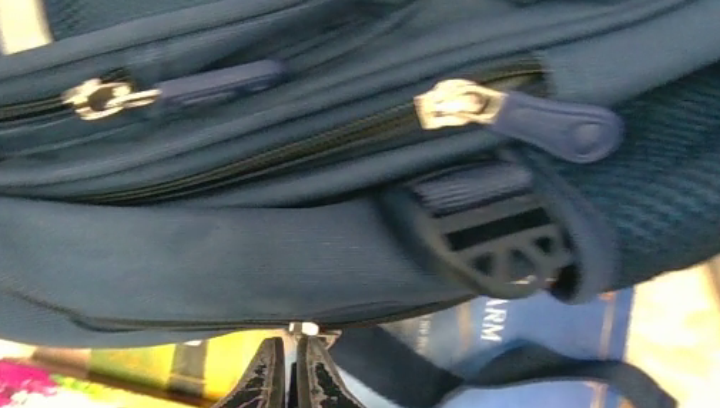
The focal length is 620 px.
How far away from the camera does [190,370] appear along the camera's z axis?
244 mm

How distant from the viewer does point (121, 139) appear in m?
0.139

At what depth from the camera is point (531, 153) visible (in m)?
0.156

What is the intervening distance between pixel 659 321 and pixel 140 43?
20.2cm

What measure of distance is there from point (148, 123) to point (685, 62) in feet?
0.401

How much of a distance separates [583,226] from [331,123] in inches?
2.47

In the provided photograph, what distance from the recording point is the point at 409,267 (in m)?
0.151

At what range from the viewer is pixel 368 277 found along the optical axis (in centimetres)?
14.9

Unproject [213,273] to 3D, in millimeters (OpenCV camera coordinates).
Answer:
(-34, 16, 141)

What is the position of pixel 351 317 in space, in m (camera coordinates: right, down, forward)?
(-0.002, 0.029, 0.156)

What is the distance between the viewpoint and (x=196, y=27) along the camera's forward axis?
0.423 ft

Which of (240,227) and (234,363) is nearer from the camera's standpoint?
(240,227)

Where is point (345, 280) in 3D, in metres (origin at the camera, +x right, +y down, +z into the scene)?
(-0.004, 0.018, 0.147)

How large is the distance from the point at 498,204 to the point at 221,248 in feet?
0.218

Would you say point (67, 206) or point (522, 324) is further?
point (522, 324)

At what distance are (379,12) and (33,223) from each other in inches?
3.73

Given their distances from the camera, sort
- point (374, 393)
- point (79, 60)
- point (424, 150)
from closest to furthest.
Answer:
point (79, 60) < point (424, 150) < point (374, 393)

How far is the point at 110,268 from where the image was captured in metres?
0.140

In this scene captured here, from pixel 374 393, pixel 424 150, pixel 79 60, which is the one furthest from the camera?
pixel 374 393

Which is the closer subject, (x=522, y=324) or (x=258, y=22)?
(x=258, y=22)

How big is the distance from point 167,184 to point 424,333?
0.132 metres

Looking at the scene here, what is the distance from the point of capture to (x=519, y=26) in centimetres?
14.9

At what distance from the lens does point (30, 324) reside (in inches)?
6.90
